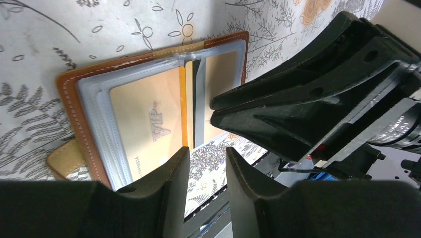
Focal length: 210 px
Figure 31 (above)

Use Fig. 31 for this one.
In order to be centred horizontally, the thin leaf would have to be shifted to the right.
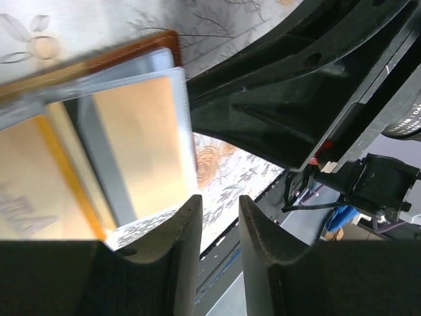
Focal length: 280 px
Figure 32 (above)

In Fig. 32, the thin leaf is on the left.
